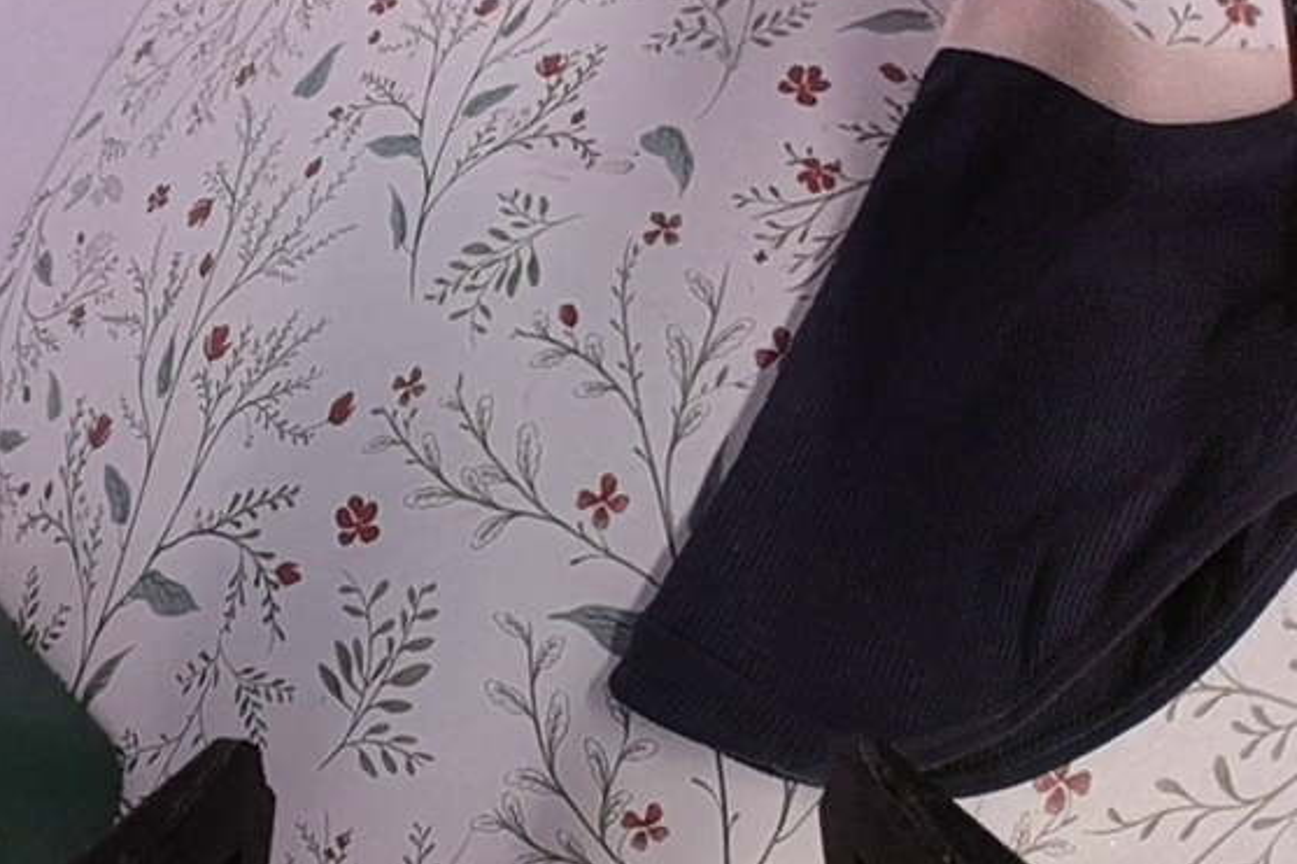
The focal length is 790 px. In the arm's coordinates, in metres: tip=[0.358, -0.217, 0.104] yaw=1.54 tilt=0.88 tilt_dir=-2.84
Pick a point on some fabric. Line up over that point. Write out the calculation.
Fabric: at (378, 12)
Going straight down, the gripper lands at: (695, 735)
Offset right in the image ≈ -0.122 m
Offset up in the image ≈ 0.291 m
Image right, in the arm's axes = (cos(yaw), sin(yaw)) = (cos(1.54), sin(1.54)) = (0.031, 1.000)
Image up, in the arm's axes = (-sin(yaw), cos(yaw)) = (-1.000, 0.031)
Move = offset right × image right + offset up × image up = -0.122 × (0.031, 1.000) + 0.291 × (-1.000, 0.031) = (-0.295, -0.113) m
New position = tip + move = (0.358, -0.217) + (-0.295, -0.113) = (0.063, -0.330) m
Length of the move = √((-0.295)² + (-0.113)²) = 0.316 m
Lined up to begin with (within 0.02 m)? 0.316 ≥ 0.02, so no
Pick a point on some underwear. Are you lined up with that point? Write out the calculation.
Underwear: at (1000, 515)
Going straight down, the gripper lands at: (695, 735)
Offset right in the image ≈ 0.077 m
Offset up in the image ≈ 0.045 m
Image right, in the arm's axes = (cos(yaw), sin(yaw)) = (cos(1.54), sin(1.54)) = (0.031, 1.000)
Image up, in the arm's axes = (-sin(yaw), cos(yaw)) = (-1.000, 0.031)
Move = offset right × image right + offset up × image up = 0.077 × (0.031, 1.000) + 0.045 × (-1.000, 0.031) = (-0.043, 0.078) m
New position = tip + move = (0.358, -0.217) + (-0.043, 0.078) = (0.315, -0.139) m
Length of the move = √((-0.043)² + 0.078²) = 0.089 m
Lined up (within 0.02 m)? 0.089 ≥ 0.02, so no
